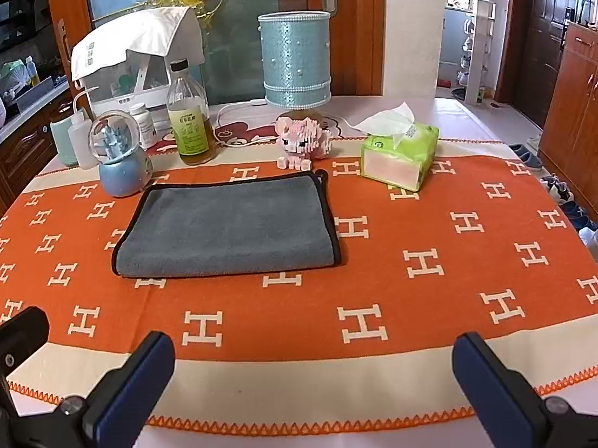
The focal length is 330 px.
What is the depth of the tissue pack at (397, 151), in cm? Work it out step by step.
True size ≈ 11.0 cm
Edges: (364, 141), (431, 161)
Size in pixels = √((431 - 364)² + (161 - 141)²) = 70 px
Distance from the camera = focal length × true size / size in pixels = 330 × 11.0 / 70 = 51.9 cm
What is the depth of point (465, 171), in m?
0.546
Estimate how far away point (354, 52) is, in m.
0.749
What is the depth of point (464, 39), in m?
2.626
